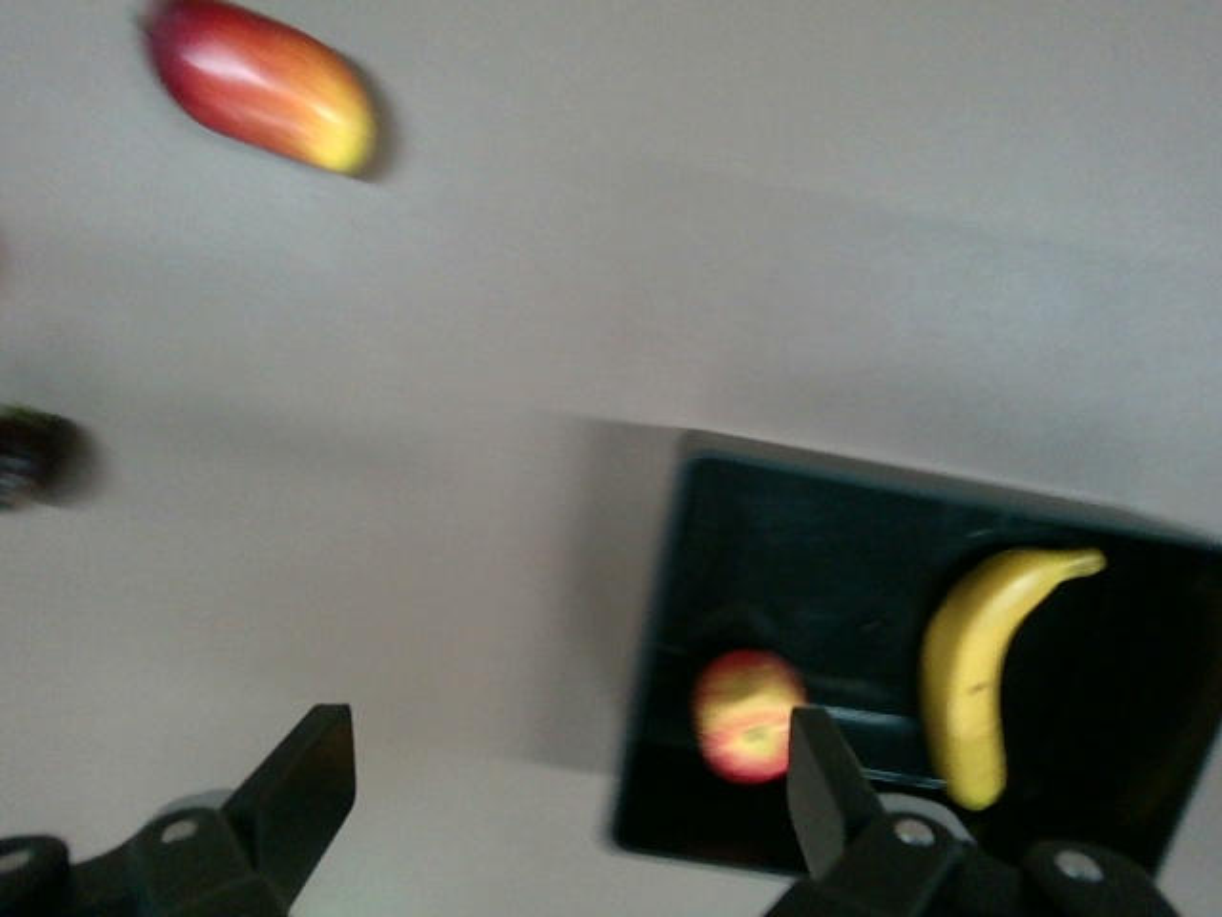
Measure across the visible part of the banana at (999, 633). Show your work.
True span ≈ 16.4 cm
Endpoints: (937, 771), (1038, 548)
Span in pixels = √((1038 - 937)² + (771 - 548)²) = 245 px
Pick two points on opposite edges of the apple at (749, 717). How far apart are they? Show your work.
True span ≈ 7.8 cm
Endpoints: (749, 650), (749, 782)
Span in pixels = 782 - 650 = 132 px
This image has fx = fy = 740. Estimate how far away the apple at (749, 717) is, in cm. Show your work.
Depth = focal length · true span / span in pixels = 740 · 7.8 / 132 = 43.7 cm
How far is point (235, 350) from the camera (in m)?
0.46
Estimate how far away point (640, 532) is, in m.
0.48
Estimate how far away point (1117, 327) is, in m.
0.45
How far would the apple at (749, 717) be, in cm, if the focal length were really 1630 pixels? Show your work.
Depth = focal length · true span / span in pixels = 1630 · 7.8 / 132 = 96.3 cm
